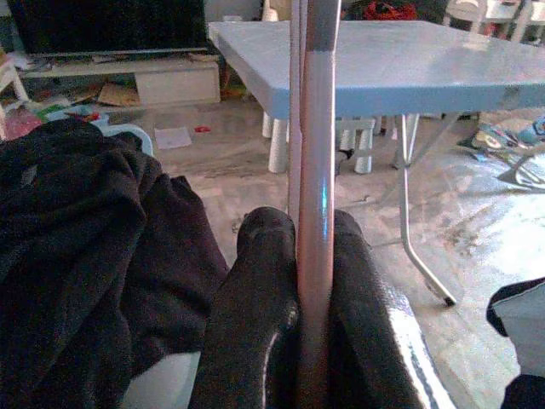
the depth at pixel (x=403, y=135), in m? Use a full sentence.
The distance from the camera to pixel (x=403, y=135) is 1.021 metres.

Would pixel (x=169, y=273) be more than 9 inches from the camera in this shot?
yes

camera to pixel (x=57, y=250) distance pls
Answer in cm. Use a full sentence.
Measured from the camera, pixel (x=57, y=250) is 29.4 centimetres away.

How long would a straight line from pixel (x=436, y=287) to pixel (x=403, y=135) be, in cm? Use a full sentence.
The Euclidean distance from pixel (x=436, y=287) to pixel (x=403, y=135) measures 47.2 centimetres.

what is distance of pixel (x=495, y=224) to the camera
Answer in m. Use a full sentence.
Measured from the camera, pixel (x=495, y=224) is 1.377 metres away.

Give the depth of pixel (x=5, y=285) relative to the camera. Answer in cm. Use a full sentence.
Pixel (x=5, y=285) sits 28.0 centimetres from the camera.

